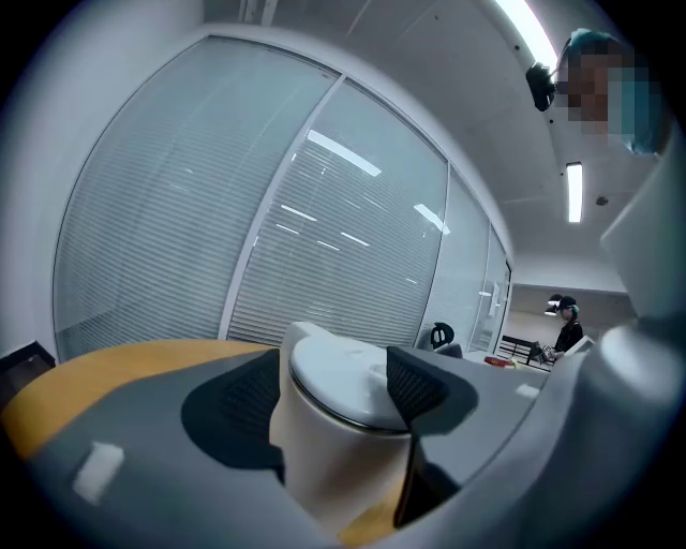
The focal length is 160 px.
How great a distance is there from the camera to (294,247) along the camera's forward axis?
64.2 centimetres

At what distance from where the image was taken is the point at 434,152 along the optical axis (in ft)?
3.404

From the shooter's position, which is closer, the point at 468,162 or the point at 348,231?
the point at 348,231

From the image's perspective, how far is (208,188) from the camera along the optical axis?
47.5cm

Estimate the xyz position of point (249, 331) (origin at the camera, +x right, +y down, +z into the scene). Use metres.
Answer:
(-0.374, 0.235, 0.579)

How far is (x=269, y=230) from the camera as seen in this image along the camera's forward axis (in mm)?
595

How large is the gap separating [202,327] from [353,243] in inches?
29.04

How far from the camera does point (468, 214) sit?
128.2 centimetres

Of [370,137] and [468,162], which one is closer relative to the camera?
[370,137]

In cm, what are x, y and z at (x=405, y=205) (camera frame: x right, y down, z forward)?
(38.0, -41.0, 89.4)

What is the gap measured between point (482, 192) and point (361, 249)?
6.357 ft

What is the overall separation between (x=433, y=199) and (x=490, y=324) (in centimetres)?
210.1

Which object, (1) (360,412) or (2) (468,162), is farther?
(2) (468,162)

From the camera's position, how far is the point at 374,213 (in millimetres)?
800

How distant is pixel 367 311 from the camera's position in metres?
0.816

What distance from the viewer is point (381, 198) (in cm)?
81.5

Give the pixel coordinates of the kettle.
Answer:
[338,430]

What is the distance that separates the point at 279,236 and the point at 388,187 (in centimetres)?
65.4
